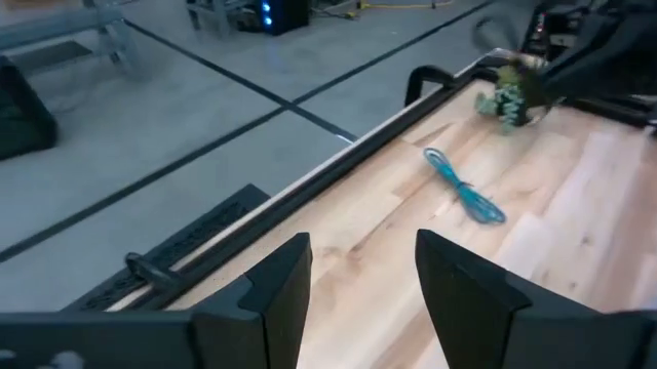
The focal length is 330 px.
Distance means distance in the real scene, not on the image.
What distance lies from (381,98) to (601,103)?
1689 mm

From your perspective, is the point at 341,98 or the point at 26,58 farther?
the point at 26,58

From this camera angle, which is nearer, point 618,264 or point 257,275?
point 257,275

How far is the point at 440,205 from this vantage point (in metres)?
0.45

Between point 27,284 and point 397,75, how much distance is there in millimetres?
2386

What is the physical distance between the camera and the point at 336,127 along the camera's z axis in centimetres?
200.3

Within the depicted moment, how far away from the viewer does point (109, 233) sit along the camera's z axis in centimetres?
148.2

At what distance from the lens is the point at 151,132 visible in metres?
2.04

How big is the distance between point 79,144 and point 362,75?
1.91 meters

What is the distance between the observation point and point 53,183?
173.6 centimetres

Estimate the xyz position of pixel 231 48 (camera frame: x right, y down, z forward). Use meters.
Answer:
(-0.888, -1.233, 2.930)

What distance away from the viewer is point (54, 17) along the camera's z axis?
242.8 centimetres

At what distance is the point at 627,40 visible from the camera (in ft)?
0.76

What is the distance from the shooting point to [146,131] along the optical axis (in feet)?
6.72

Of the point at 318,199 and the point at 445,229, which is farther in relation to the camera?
the point at 318,199

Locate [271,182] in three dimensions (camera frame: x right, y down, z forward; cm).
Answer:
(-30.3, -2.4, 167.6)

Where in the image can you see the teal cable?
[464, 189]

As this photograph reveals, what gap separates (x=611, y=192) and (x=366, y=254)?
364 mm
